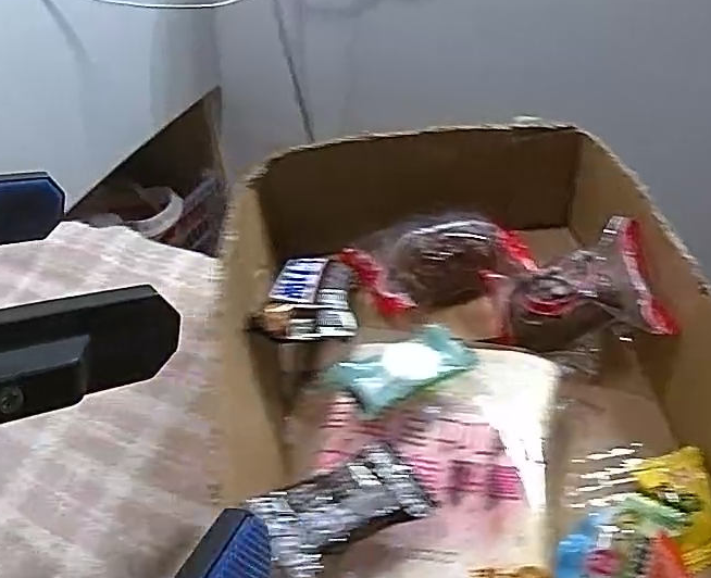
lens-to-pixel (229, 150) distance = 85.5 centimeters
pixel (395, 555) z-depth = 17.6 centimeters
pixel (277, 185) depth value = 30.7 centimeters
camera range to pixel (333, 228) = 32.6 centimeters
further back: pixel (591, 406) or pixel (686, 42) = pixel (686, 42)
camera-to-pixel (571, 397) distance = 25.6 centimeters
